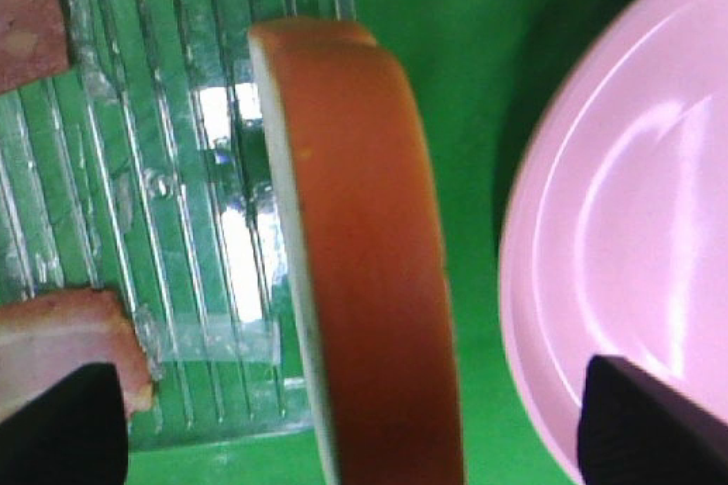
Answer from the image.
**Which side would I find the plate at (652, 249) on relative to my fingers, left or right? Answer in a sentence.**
Measured against the claw, the plate at (652, 249) lies right.

